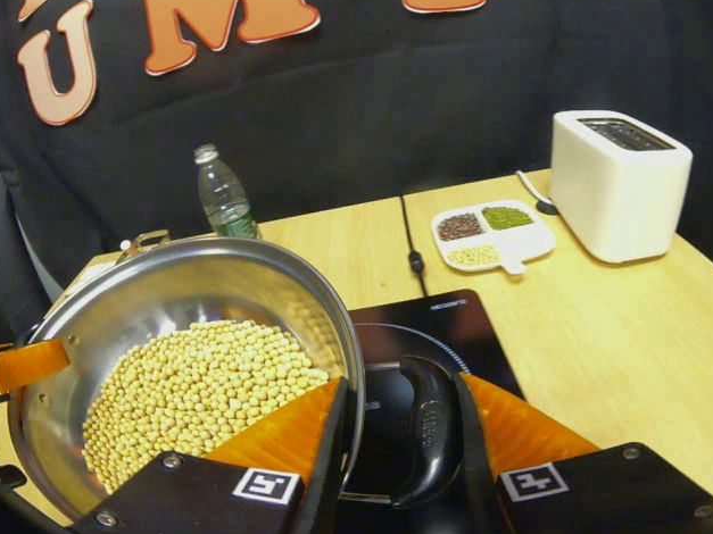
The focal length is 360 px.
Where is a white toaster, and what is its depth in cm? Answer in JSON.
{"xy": [621, 182], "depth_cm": 34.0}
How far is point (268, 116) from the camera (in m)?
0.658
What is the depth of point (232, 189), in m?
0.480
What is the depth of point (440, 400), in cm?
12.3
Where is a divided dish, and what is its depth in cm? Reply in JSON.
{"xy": [492, 233], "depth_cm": 51.0}
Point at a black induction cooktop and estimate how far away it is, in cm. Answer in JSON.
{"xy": [449, 319], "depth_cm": 33.8}
